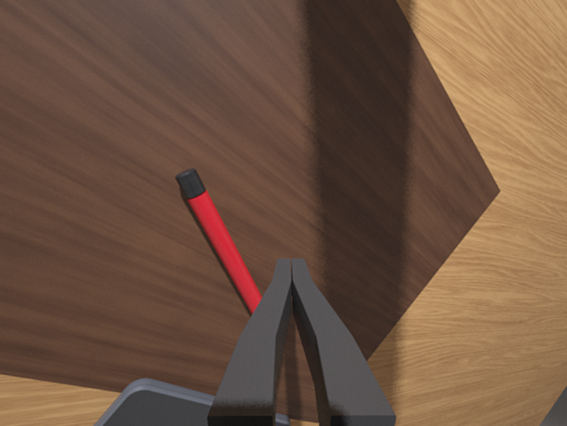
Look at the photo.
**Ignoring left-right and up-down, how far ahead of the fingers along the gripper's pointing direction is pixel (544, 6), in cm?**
Around 9.4 cm forward.

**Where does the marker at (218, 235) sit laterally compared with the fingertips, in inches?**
Estimate: 1.6 in left.

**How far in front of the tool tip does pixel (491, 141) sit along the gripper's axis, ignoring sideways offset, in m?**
Pixel (491, 141) is 0.091 m ahead.

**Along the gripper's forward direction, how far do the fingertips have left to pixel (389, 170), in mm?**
Approx. 54 mm.

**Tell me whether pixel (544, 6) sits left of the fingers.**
No

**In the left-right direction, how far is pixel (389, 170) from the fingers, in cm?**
I'd say 7.5 cm right.

